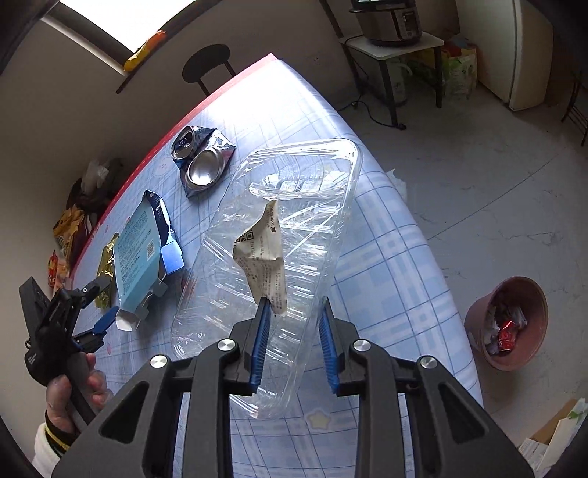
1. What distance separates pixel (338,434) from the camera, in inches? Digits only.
4.3
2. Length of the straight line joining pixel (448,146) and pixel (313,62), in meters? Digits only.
0.810
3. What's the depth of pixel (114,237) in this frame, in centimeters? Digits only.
36.6
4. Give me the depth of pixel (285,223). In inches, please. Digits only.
6.2
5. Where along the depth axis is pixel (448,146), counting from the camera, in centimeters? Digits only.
80.8
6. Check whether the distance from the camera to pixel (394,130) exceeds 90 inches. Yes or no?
no
